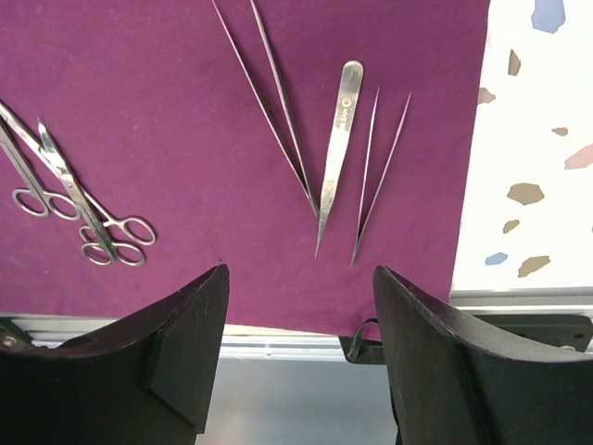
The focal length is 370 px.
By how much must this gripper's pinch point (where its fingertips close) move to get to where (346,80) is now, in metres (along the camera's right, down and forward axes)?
(0.022, -0.092, 0.032)

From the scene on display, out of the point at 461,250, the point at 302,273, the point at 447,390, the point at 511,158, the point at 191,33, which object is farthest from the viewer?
the point at 302,273

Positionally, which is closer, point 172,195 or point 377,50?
point 377,50

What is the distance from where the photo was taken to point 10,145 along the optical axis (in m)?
0.241

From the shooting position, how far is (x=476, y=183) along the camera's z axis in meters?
0.214

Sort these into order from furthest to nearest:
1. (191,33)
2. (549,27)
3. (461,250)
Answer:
(461,250) > (191,33) > (549,27)

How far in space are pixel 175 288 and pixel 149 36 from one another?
0.221 metres

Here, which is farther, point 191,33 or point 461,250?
point 461,250

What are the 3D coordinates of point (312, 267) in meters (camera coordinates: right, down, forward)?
(0.007, 0.030, 0.284)

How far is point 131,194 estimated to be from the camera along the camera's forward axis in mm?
260

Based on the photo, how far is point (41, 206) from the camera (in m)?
0.285

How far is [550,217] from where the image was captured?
222 mm

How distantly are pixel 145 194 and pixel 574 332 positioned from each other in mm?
343

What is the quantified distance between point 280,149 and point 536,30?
0.442ft

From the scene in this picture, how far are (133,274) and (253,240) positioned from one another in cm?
13.3

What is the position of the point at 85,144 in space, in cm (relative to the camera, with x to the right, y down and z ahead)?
(-14.2, -5.5, 23.4)

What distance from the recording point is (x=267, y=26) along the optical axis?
169 mm

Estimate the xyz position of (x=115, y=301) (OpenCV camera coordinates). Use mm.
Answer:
(-192, 75, 368)

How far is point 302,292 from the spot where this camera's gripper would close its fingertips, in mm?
163

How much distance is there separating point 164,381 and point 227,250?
20.9 centimetres

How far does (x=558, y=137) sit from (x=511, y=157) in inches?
0.90

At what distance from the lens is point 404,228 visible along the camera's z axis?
0.796 ft

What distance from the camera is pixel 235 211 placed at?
255 mm

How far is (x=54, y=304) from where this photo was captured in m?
0.394

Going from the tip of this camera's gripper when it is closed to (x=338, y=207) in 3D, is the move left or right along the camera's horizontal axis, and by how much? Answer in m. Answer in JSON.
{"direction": "right", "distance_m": 0.024}

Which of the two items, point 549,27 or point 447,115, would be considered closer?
point 549,27

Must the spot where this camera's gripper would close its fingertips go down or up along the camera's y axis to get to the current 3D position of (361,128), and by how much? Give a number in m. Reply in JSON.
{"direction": "up", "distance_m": 0.072}
